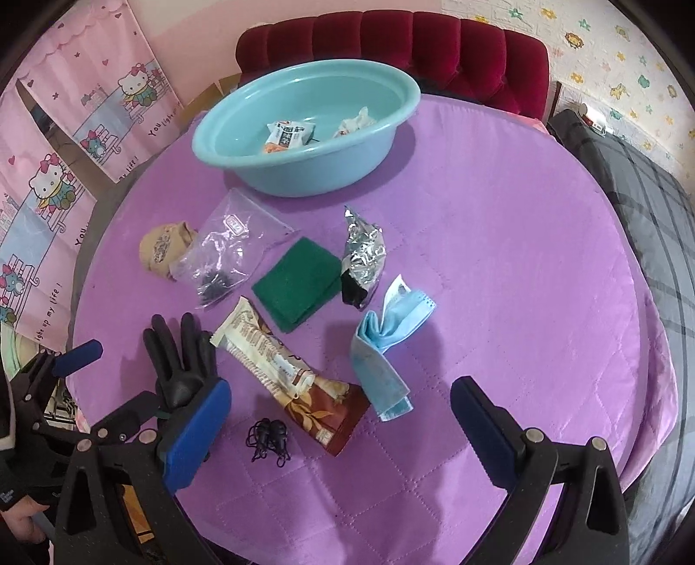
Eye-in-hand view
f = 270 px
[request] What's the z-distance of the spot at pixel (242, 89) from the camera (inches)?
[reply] 11.0 inches
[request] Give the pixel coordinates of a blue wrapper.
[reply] I can't spot any blue wrapper.
